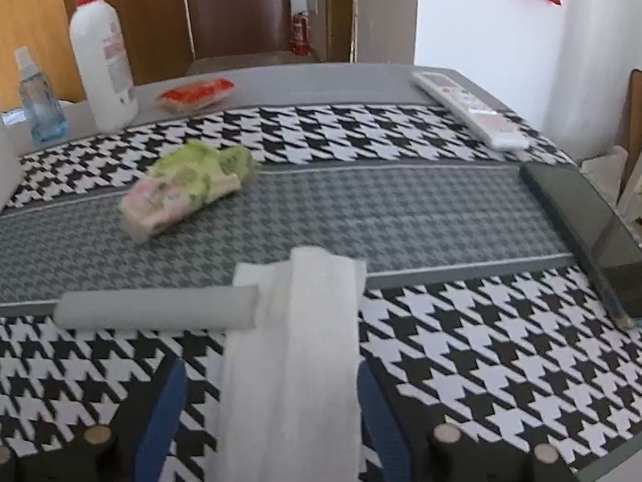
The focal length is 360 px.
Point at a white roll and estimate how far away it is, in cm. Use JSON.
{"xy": [159, 309], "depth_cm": 16.4}
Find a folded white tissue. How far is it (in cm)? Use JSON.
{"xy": [300, 376], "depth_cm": 13.6}
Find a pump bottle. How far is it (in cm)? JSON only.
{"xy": [100, 46], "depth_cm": 26.7}
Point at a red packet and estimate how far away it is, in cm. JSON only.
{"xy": [197, 93], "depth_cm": 32.8}
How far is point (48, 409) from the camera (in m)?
0.137
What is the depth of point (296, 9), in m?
2.873
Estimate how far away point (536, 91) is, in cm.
107.7
